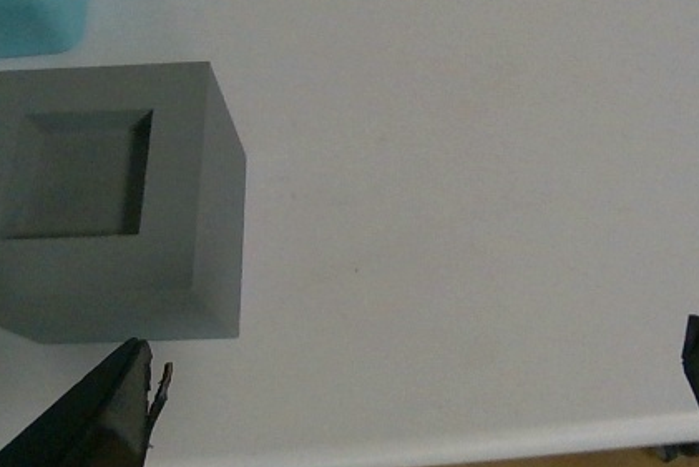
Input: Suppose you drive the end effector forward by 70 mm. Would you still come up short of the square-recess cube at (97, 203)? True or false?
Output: True.
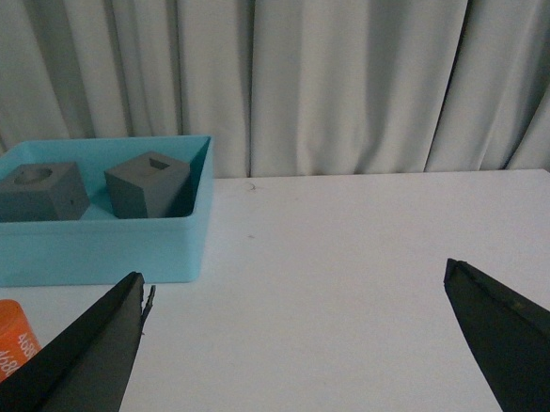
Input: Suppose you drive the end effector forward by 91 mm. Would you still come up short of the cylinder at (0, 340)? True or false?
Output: True.
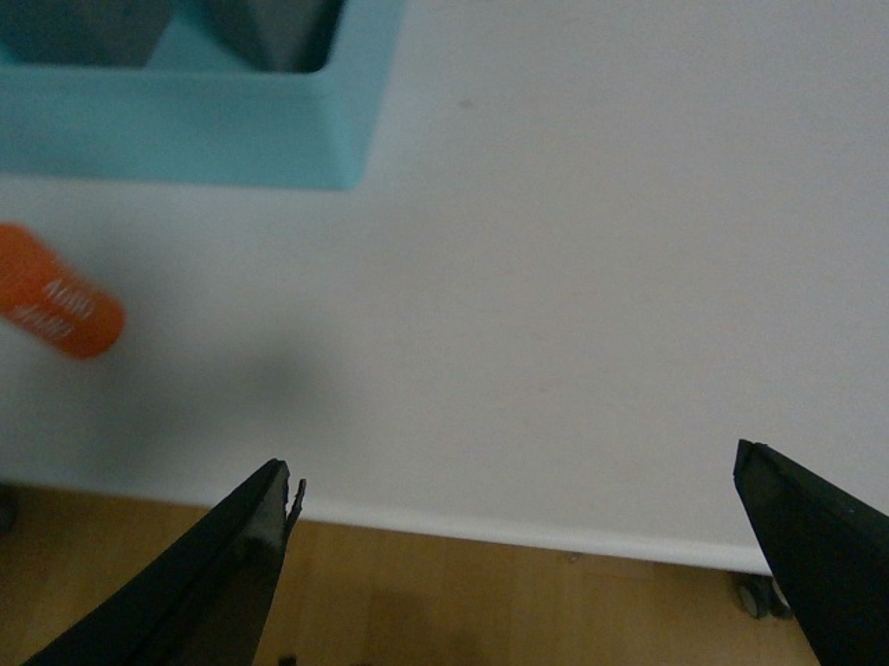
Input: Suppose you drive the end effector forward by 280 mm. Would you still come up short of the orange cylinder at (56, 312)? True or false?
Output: False.
